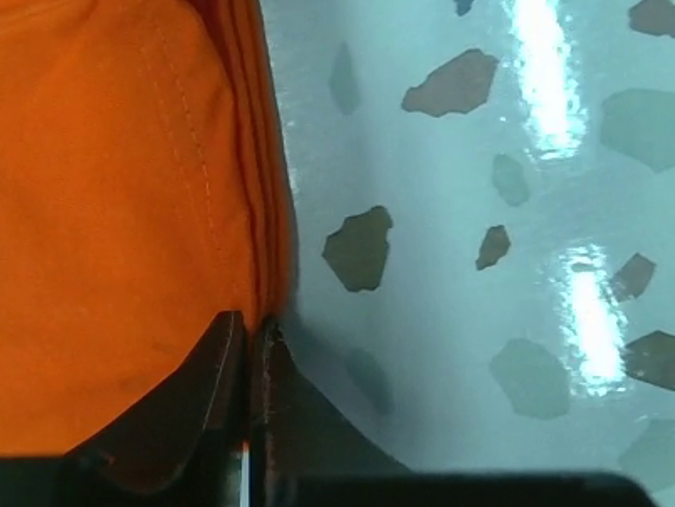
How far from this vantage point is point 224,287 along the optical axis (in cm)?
14.8

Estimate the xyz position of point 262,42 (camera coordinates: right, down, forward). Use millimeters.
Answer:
(-17, -47, 143)

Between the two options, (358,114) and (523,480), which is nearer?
(523,480)

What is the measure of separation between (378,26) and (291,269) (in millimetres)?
57

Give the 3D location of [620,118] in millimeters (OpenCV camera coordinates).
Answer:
(58, -28, 138)

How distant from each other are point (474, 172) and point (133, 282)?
3.18 inches

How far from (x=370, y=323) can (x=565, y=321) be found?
0.04 metres

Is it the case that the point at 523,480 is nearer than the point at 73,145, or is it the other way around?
the point at 523,480

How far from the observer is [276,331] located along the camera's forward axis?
130mm

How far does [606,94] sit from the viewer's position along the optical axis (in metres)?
0.14

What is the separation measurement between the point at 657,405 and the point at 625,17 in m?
0.08

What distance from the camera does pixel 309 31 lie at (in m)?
0.14

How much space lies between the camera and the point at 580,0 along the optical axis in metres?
0.14

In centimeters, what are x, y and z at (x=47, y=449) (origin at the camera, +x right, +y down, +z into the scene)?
(-7.3, 4.9, 16.2)

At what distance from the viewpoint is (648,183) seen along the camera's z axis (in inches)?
5.47

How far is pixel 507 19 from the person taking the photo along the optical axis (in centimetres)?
13.7

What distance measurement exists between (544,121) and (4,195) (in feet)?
0.41

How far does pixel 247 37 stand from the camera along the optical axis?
0.461 feet

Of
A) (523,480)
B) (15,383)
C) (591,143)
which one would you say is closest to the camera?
(523,480)

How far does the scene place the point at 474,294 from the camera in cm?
14.7

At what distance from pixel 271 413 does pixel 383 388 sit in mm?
65

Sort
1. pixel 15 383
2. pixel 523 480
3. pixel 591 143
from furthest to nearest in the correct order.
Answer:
pixel 15 383, pixel 591 143, pixel 523 480
